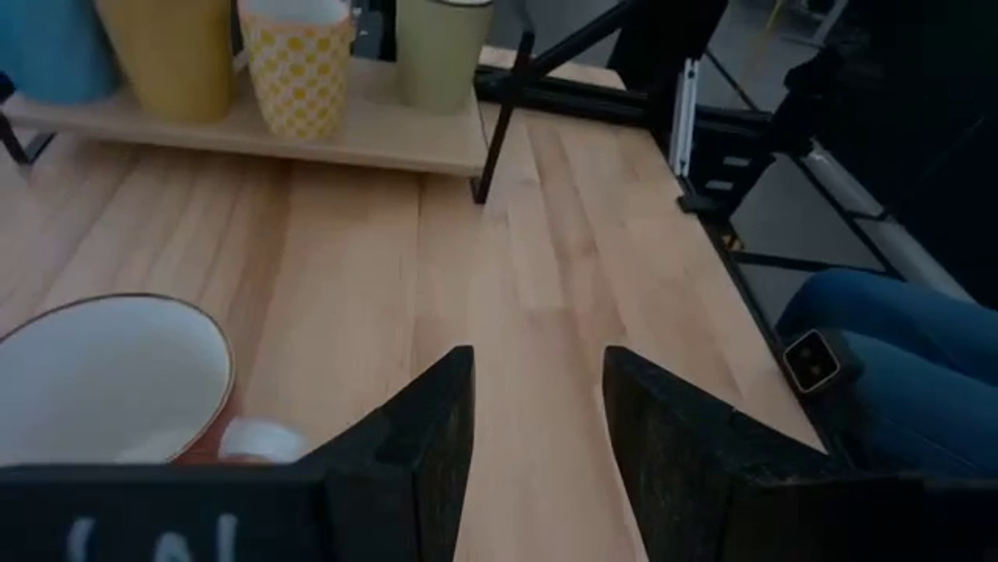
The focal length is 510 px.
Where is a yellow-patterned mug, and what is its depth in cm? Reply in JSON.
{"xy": [297, 41], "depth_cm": 38.4}
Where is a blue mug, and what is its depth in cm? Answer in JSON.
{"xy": [56, 56], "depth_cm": 39.4}
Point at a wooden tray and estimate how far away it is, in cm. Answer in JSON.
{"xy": [390, 135], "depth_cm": 49.8}
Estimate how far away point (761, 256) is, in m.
2.036
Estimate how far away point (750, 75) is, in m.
3.037
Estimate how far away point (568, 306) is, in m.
0.456
